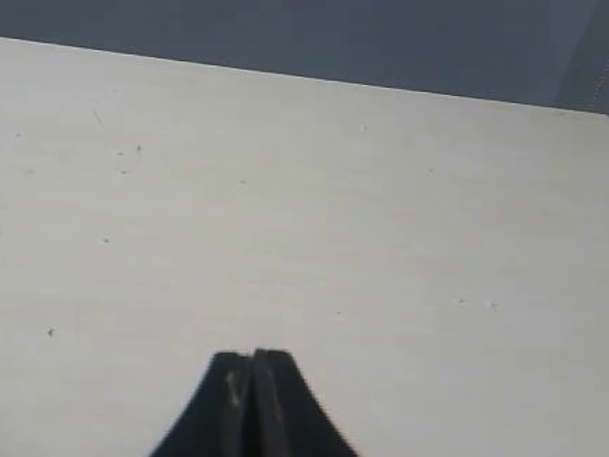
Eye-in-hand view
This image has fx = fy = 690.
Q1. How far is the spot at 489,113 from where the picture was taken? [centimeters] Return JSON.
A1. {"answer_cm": 67.0}

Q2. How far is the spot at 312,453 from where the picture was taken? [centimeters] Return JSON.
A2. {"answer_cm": 8.4}

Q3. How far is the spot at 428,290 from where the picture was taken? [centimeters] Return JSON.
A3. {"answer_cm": 43.3}

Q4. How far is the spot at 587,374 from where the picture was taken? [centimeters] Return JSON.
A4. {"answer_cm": 39.7}

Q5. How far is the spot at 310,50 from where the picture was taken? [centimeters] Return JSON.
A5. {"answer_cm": 92.7}

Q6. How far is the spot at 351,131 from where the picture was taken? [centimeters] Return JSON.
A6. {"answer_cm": 59.2}

